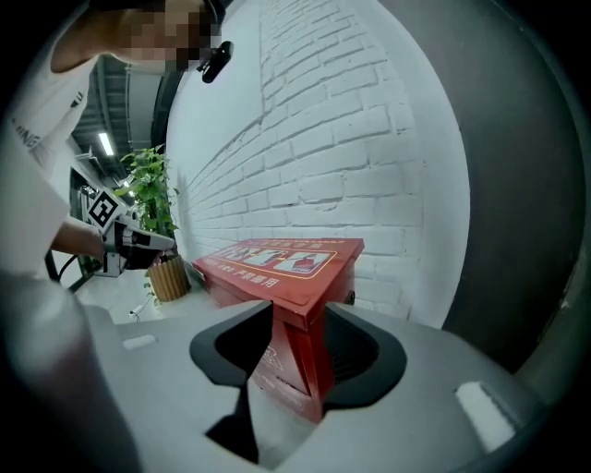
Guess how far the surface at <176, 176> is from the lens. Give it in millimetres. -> 1301 millimetres
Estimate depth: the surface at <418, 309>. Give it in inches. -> 9.1 inches
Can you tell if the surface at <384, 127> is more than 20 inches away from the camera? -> Nope
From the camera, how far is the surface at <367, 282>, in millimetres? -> 298 millimetres
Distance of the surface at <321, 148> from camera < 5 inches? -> Nope
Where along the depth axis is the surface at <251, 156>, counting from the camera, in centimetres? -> 44.0 centimetres
